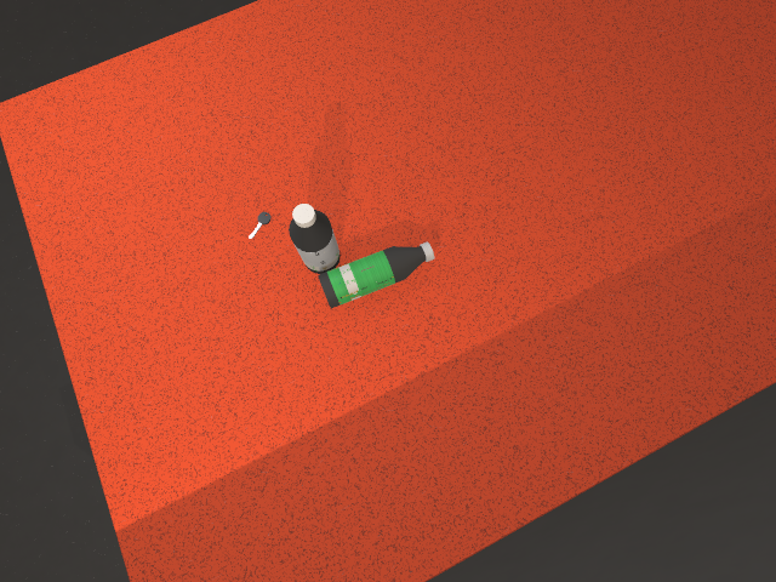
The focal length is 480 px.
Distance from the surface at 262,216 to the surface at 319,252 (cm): 18
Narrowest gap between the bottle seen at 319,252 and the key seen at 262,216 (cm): 8
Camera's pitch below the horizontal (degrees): 72
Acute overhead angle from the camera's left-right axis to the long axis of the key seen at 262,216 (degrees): 60
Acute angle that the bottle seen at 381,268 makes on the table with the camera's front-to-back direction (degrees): 73
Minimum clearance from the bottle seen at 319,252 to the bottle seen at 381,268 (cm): 1
